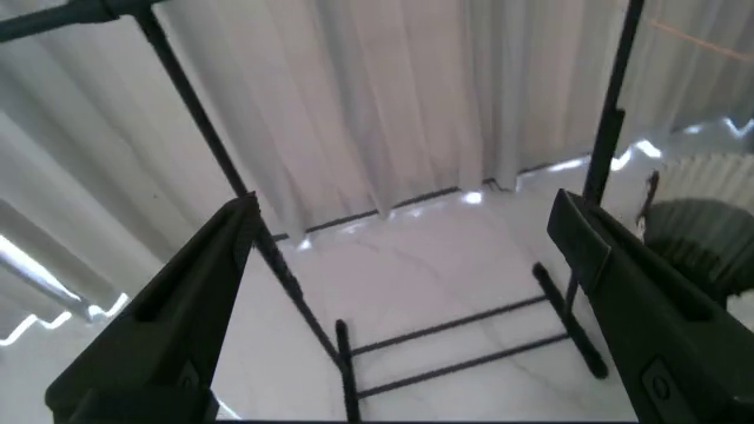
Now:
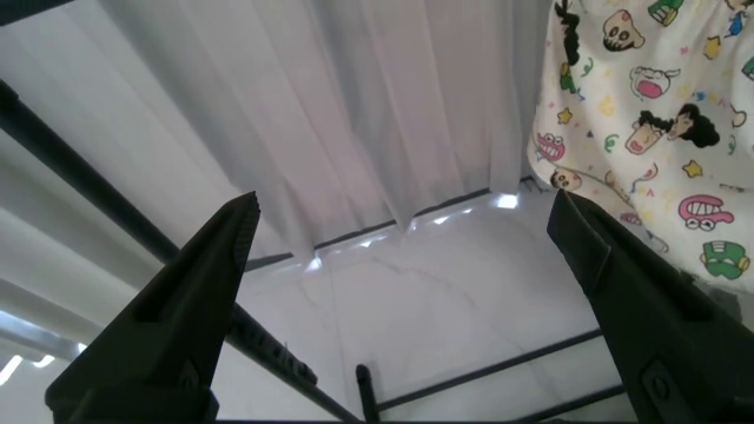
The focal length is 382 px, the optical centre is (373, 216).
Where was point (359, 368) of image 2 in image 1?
[339, 322]
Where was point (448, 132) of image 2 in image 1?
[423, 136]
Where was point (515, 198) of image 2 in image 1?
[479, 195]
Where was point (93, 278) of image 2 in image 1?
[116, 240]
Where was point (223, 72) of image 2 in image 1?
[247, 71]
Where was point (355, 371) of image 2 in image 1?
[334, 324]
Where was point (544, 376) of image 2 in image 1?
[491, 330]
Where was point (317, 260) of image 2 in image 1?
[308, 242]
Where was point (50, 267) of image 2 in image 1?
[82, 226]
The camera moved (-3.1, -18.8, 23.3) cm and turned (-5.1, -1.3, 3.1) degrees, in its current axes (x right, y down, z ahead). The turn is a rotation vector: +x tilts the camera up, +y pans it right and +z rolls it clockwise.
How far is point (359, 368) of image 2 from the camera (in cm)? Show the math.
Same point in image 1: (339, 322)
Lens distortion: small
Without the rotation = (339, 322) rotated by (5.1, 1.3, -3.1) degrees = (353, 287)
Parallax in y = 287 - 368 = -81 px
Pixels from centre = 287 - 216 = 71 px
Depth = (focal length * move down - pixels from centre * move ahead) / parallax = (382 * (-18.8) - 71 * 23.3) / (-81) = (-7181.6 - 1654.3) / (-81) = -8835.9 / (-81) = 109.1 cm
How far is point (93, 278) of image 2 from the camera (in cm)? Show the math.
Same point in image 1: (116, 240)
Lens distortion: small
Without the rotation = (116, 240) rotated by (5.1, 1.3, -3.1) degrees = (130, 219)
Parallax in y = 219 - 278 = -59 px
Pixels from centre = 219 - 216 = 3 px
Depth = (focal length * move down - pixels from centre * move ahead) / parallax = (382 * (-18.8) - 3 * 23.3) / (-59) = (-7181.6 - 69.9) / (-59) = -7251.5 / (-59) = 122.9 cm
